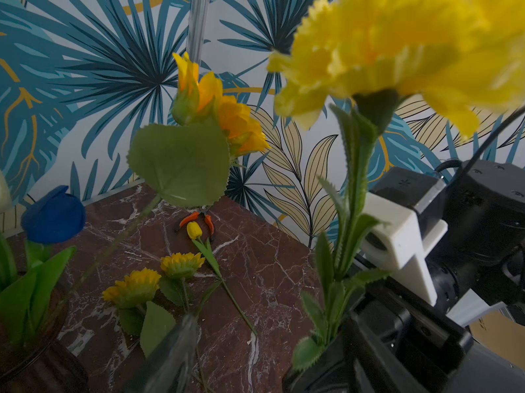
Prompt: Align with the vase at 47,370: left or right?
Response: Left.

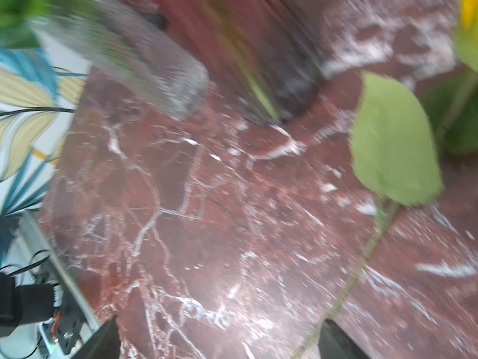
Prompt: Align with the leaf at 392,140: left or right?
Response: Right.

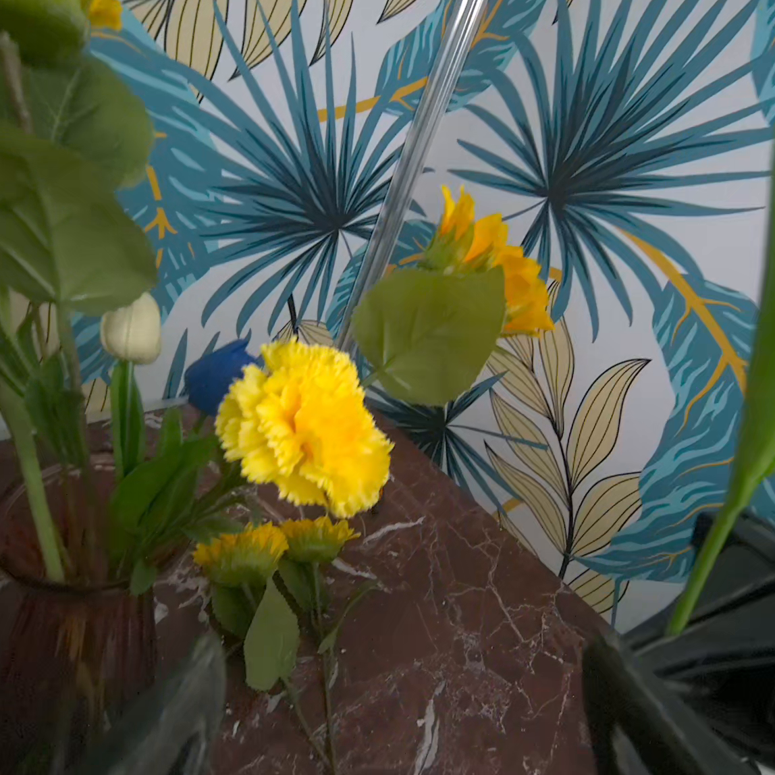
Prompt: Align with the vase at 77,666: left or right?
Response: Left.

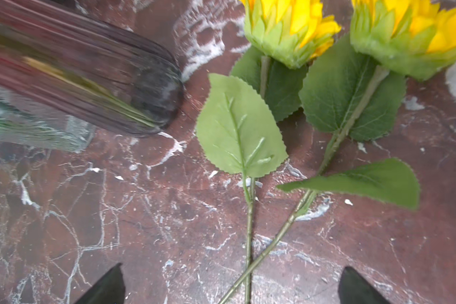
Prompt: Align with the green stem at 380,74: left or right?
Response: Right.

